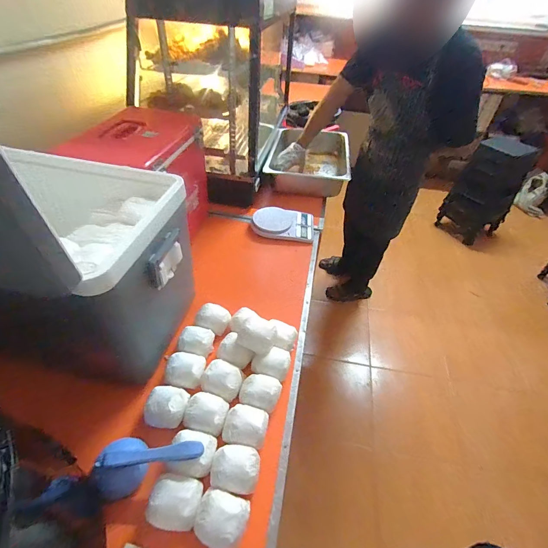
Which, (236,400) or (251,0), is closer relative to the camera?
(236,400)

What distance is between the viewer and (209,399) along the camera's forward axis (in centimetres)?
64.0

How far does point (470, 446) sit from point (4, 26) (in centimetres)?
218.5

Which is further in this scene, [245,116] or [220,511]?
[245,116]

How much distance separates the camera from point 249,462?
1.840 ft

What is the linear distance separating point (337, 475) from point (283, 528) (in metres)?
0.290

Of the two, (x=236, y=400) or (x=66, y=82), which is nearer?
(x=236, y=400)

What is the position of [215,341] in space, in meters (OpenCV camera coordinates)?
(-0.145, 0.167, 0.784)

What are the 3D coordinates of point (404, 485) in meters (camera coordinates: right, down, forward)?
(0.545, 0.883, 1.324)

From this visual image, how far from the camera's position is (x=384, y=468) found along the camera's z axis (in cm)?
136.4

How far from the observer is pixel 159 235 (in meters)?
0.593

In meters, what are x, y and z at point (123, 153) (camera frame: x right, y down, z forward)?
(-0.379, -0.303, 0.799)

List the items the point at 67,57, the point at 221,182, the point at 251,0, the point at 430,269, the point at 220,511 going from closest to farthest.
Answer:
the point at 220,511, the point at 251,0, the point at 67,57, the point at 221,182, the point at 430,269

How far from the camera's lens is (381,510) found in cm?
126.5

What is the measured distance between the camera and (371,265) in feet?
6.530

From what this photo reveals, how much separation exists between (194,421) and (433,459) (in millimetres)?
1274

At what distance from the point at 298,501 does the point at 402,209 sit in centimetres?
152.1

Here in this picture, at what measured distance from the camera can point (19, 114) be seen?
0.875 metres

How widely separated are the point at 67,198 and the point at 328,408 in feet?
4.386

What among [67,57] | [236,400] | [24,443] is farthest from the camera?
[67,57]

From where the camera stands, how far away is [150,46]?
94.9 centimetres

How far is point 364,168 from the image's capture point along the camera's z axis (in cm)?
183.3

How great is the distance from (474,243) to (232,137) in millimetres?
2282
